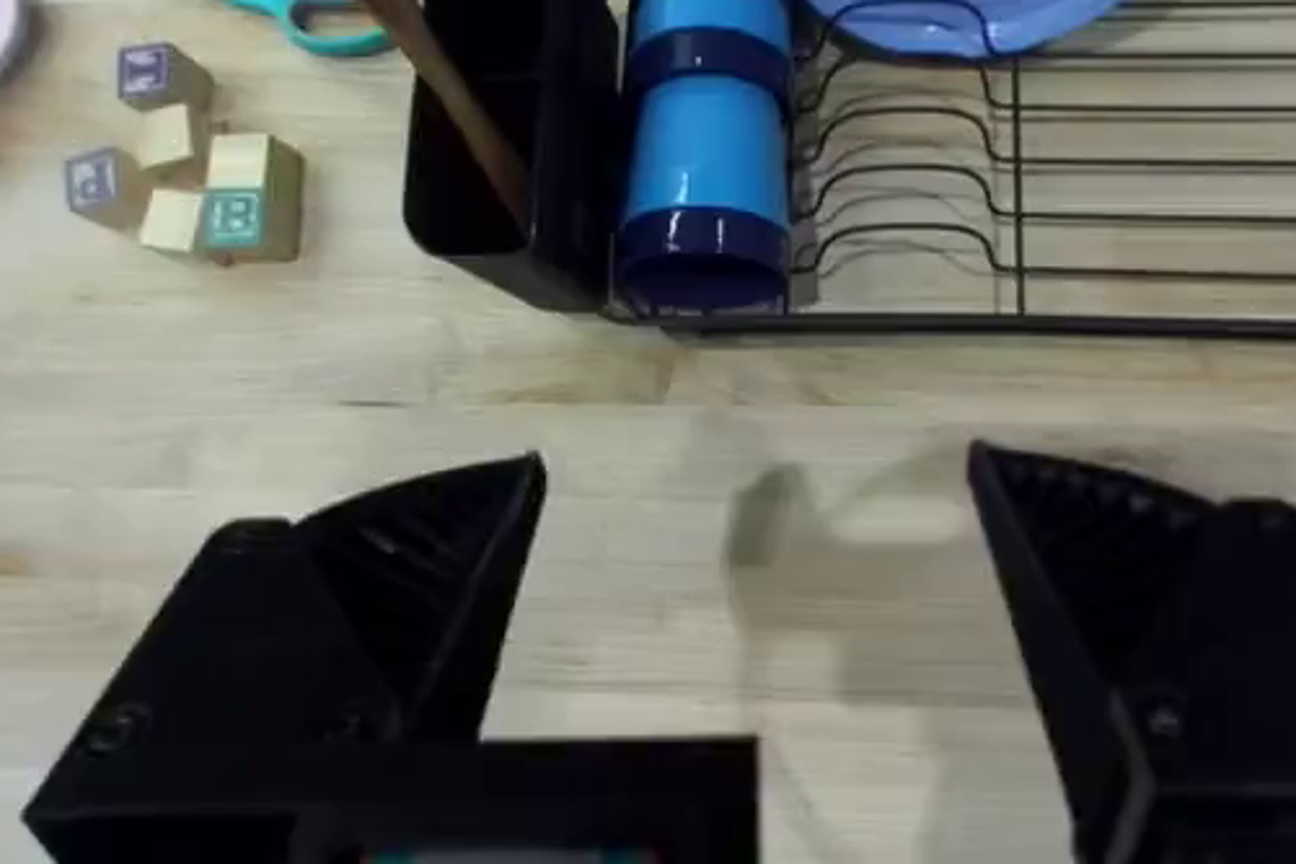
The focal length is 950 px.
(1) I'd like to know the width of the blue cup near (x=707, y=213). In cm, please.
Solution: 6.6 centimeters
